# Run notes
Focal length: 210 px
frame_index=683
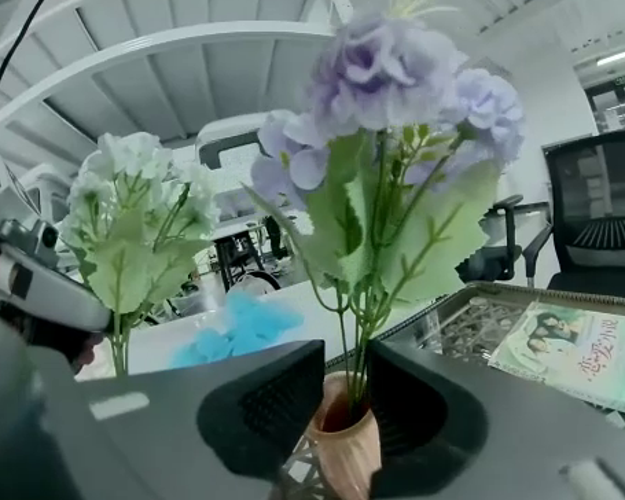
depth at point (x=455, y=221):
87 mm.
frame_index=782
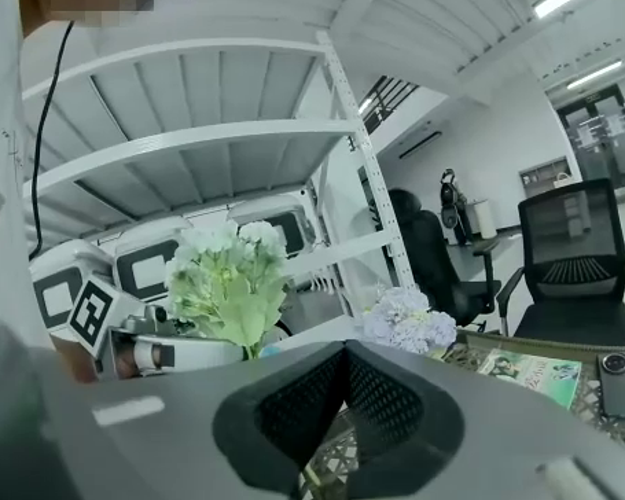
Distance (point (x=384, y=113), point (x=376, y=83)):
642 mm.
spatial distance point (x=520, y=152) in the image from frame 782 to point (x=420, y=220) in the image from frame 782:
3440 mm.
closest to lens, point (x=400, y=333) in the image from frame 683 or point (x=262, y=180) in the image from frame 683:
Point (x=262, y=180) in the image from frame 683.
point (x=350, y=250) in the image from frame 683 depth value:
98 mm.
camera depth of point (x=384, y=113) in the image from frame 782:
3525 mm.
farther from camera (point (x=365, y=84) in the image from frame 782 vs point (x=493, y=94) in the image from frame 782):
Point (x=365, y=84) in the image from frame 782.
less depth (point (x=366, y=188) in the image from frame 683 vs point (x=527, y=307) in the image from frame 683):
Point (x=366, y=188) in the image from frame 683.
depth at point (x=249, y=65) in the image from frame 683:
543 mm.
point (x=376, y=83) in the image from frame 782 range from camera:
3302 mm.
